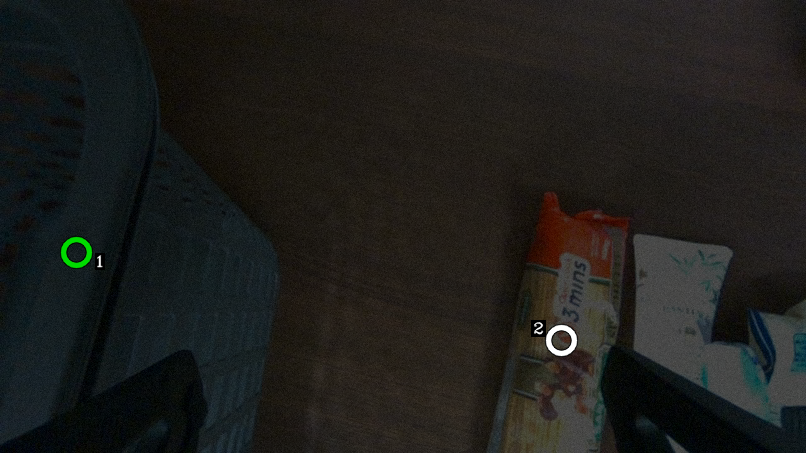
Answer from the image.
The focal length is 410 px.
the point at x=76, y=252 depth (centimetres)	8.8
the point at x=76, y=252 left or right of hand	left
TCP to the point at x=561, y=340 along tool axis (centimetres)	18.0
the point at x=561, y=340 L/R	right
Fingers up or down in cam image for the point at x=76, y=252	up
